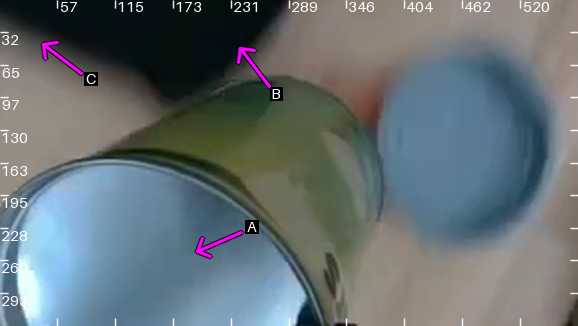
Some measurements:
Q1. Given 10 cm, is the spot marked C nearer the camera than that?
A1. Nope.

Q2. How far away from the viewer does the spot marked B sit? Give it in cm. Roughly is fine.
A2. 25

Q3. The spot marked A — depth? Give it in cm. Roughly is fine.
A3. 13

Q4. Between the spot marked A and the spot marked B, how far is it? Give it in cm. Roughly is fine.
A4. 14

